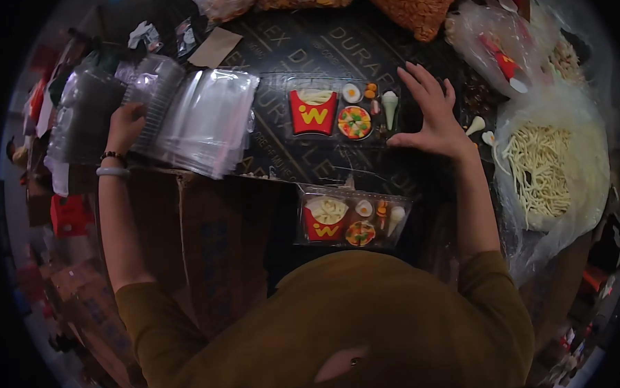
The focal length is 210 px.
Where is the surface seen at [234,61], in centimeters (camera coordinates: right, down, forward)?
(-15.7, -26.4, 34.6)

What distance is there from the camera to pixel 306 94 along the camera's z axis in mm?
332

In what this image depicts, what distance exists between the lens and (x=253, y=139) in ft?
1.181

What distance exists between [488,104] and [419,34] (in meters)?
0.210

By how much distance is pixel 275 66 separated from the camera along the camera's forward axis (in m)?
0.345

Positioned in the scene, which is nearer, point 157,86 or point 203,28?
point 157,86

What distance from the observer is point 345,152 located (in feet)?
1.155

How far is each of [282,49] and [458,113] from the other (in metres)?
0.374

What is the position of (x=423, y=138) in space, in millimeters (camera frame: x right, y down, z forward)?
(161, -80, 263)

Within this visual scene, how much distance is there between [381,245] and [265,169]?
0.885 feet

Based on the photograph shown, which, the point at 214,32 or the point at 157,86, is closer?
the point at 157,86

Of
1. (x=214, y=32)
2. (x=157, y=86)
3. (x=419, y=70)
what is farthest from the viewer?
(x=214, y=32)

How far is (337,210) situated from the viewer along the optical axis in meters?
0.378

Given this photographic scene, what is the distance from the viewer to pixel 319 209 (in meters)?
0.375

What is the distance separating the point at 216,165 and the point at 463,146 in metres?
0.407

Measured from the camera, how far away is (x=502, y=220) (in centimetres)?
31.5

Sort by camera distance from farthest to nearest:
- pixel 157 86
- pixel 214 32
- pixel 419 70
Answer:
pixel 214 32, pixel 157 86, pixel 419 70

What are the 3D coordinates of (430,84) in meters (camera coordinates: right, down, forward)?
(0.180, -0.167, 0.250)

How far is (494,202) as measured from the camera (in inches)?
12.89

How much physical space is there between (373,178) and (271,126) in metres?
0.199

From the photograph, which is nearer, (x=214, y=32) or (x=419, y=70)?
(x=419, y=70)

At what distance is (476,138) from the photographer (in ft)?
1.069

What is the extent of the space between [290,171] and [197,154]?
0.610ft
